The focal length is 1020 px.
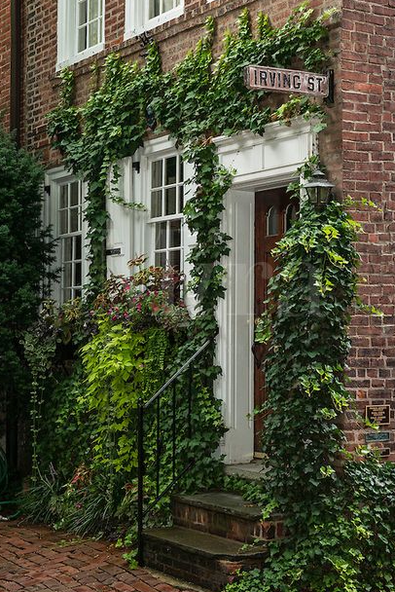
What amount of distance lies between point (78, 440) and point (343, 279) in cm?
404

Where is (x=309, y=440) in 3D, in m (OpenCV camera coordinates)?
(0.81, 1.04, 7.40)

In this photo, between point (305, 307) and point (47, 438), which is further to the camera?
point (47, 438)

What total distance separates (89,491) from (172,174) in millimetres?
3159

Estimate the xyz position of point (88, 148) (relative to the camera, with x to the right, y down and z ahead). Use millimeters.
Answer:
(-1182, -1592, 11024)

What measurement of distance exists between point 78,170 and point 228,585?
18.3ft

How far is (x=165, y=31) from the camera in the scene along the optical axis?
32.3ft

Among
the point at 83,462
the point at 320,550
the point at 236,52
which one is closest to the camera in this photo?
the point at 320,550

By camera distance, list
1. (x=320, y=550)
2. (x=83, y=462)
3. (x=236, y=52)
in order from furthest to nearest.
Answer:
(x=83, y=462), (x=236, y=52), (x=320, y=550)

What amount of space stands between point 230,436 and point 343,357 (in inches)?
66.7

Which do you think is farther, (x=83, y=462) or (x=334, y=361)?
(x=83, y=462)

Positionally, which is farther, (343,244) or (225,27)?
(225,27)

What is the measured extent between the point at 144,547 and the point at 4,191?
4636 mm

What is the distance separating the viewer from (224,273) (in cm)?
893

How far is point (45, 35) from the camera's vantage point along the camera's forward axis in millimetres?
12337

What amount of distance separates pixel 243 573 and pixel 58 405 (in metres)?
4.16

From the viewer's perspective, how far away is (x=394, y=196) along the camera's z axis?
7796mm

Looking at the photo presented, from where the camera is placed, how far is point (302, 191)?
7.92 meters

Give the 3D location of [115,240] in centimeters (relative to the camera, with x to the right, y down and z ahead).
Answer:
(-87, -59, 1080)

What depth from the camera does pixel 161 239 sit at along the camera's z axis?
33.5 feet

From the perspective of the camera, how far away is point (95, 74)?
36.4ft

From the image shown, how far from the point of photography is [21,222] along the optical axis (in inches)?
454

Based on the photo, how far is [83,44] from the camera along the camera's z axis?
1180cm
